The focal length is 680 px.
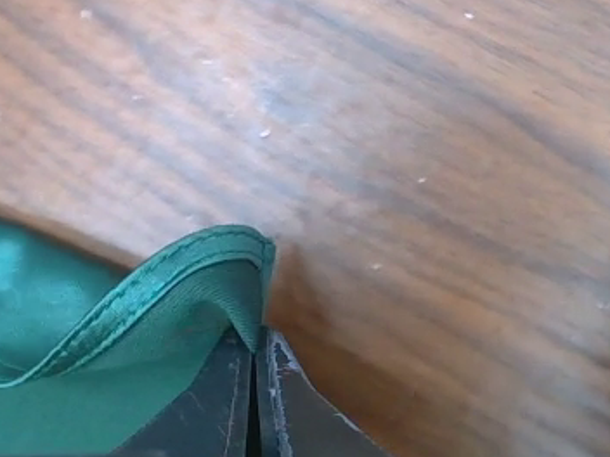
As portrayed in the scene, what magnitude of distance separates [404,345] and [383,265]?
0.060ft

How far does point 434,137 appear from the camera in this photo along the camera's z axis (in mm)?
151

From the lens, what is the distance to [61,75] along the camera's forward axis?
0.565 ft

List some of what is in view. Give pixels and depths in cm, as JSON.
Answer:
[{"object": "cloth", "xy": [162, 291], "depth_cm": 15.3}]

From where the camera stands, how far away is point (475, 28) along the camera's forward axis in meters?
0.149

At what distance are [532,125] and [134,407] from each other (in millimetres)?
115

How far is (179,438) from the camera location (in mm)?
84

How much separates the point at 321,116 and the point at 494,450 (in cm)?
8.3

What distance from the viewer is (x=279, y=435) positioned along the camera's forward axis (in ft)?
0.284

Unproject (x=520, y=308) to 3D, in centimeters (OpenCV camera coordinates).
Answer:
(4.6, 1.7, 14.8)

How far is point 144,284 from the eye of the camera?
0.154 metres

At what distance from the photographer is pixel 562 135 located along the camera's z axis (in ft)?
0.477

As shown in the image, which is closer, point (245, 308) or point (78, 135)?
point (245, 308)

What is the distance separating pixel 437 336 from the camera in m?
0.152

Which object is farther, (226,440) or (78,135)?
(78,135)

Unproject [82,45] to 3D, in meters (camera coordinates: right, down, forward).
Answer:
(-0.056, -0.046, 0.171)

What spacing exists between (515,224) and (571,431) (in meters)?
0.046

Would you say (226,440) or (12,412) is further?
(12,412)
